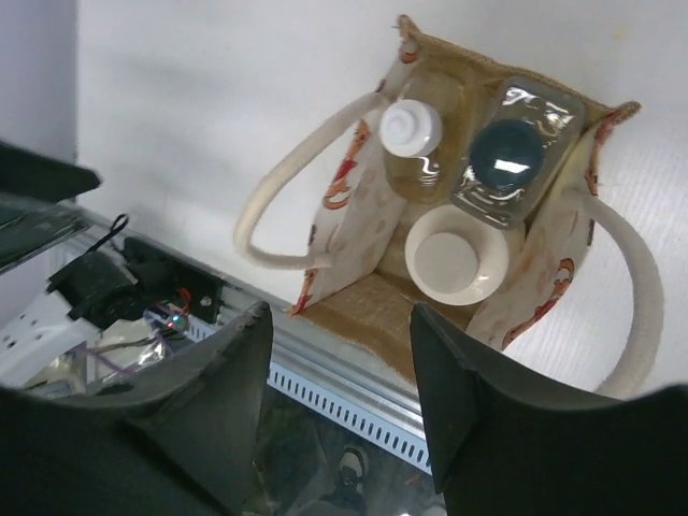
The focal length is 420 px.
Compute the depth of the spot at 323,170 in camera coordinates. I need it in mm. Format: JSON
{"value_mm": 457}
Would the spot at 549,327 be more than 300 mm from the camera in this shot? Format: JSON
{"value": true}
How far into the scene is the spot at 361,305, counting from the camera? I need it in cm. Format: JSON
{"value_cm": 34.9}
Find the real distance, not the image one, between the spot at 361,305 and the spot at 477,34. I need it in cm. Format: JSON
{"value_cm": 25.4}
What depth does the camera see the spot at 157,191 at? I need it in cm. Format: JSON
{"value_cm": 59.0}
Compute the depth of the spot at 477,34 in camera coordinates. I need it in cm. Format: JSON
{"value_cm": 35.9}
